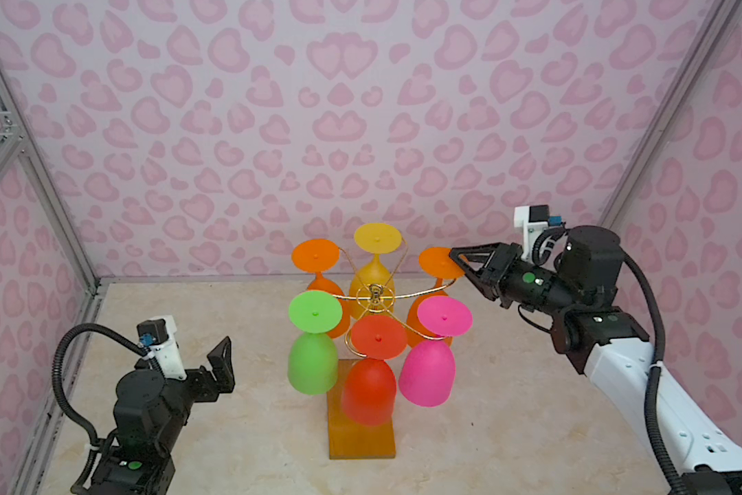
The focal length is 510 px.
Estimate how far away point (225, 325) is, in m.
1.140
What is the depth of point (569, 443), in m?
0.960
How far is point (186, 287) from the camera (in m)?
1.220
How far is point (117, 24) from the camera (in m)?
0.845
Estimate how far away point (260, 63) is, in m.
0.895
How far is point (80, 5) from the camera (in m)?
0.819
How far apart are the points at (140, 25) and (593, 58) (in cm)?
76.8
